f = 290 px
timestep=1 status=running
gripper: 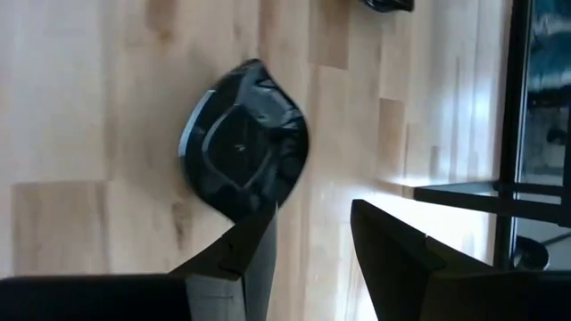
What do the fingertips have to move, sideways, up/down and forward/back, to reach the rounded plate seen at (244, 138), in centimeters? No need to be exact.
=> left by 4 cm, then up by 0 cm, then forward by 9 cm
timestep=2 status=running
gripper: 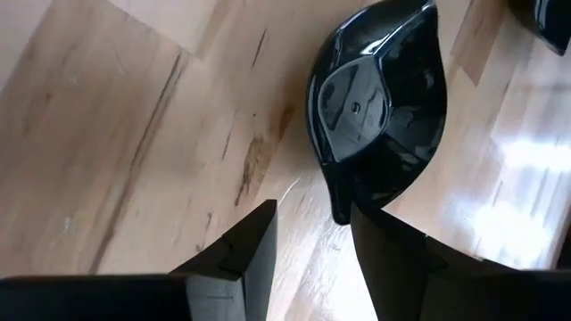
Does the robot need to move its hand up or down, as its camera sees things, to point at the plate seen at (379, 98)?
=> up
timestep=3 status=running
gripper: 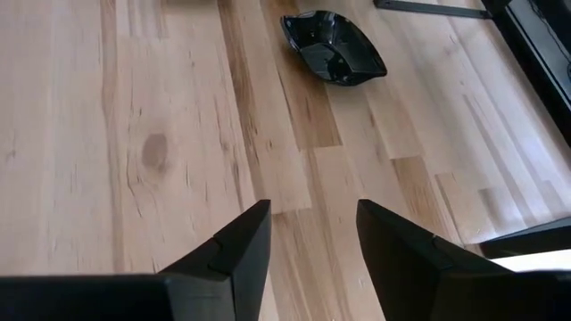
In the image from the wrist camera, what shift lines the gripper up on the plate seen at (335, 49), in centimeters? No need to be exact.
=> right by 3 cm, then up by 6 cm
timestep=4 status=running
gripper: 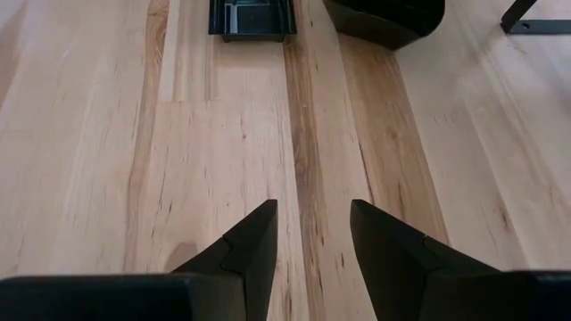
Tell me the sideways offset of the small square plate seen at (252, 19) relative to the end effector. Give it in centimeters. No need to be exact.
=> left by 4 cm
